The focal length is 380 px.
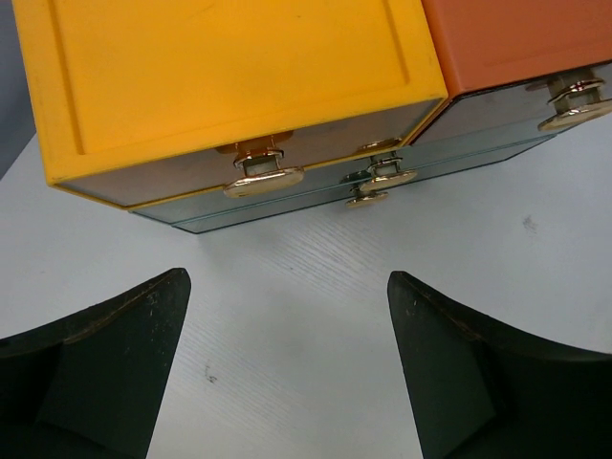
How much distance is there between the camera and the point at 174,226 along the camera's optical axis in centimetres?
29.0

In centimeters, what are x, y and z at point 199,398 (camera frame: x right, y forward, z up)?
(-9.9, 35.7, -15.7)

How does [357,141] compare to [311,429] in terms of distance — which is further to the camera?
[311,429]

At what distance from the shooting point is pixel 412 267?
1.238 ft

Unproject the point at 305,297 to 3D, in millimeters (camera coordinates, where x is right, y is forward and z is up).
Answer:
(3, 371, -62)

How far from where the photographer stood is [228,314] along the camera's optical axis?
1.202 ft

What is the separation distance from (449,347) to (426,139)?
0.484 ft

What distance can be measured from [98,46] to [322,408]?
0.34 metres

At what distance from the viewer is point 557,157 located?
394 mm

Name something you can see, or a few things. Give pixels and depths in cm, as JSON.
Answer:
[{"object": "drawer cabinet", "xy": [240, 86], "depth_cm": 14.7}]

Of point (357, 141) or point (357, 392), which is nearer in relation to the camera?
point (357, 141)

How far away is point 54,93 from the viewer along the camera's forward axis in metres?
0.14

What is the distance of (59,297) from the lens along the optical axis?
1.190ft

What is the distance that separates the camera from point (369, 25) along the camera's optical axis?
15.2cm

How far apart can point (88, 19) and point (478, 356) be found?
0.586ft

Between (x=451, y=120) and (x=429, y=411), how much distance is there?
13.8 centimetres

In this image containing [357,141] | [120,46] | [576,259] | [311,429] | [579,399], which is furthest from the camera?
[576,259]

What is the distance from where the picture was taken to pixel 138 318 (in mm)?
106
